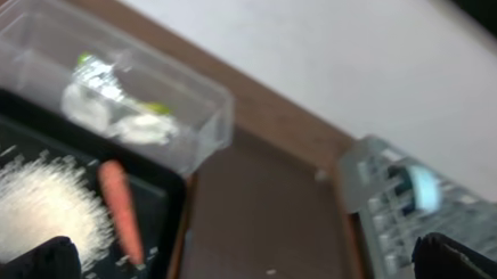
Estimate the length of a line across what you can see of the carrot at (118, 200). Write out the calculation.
Physical size ~ 13.1 cm
Edges: (107, 161), (138, 264)
Size in pixels = sqrt((138 - 107)**2 + (264 - 161)**2) = 108 px
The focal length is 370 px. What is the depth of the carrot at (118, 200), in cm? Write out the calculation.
Depth = focal length * physical size / size in pixels = 370 * 13.1 / 108 = 44.9 cm
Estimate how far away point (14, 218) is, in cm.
37.9
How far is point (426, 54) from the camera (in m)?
0.838
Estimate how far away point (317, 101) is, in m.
0.920
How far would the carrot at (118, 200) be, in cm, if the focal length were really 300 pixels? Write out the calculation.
Depth = focal length * physical size / size in pixels = 300 * 13.1 / 108 = 36.4 cm
